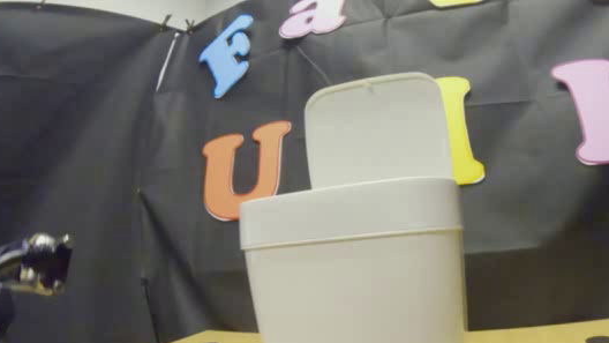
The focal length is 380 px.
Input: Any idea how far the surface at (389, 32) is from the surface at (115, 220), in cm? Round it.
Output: 107 centimeters.
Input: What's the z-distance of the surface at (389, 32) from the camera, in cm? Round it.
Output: 100 centimeters.
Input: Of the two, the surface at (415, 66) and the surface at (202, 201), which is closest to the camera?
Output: The surface at (415, 66).
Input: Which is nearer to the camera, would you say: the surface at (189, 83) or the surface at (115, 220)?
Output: The surface at (115, 220).
